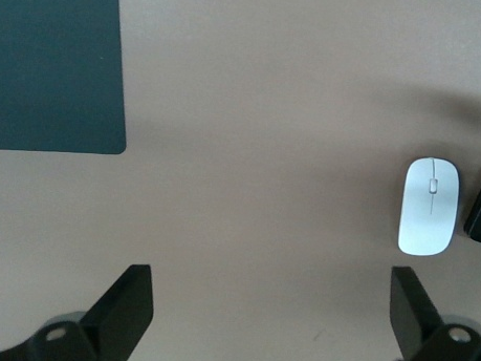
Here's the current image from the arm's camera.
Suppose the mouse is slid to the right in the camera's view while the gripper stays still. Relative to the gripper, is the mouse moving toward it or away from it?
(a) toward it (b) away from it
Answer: b
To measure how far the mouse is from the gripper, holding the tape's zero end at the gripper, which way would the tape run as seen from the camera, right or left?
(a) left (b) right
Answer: b
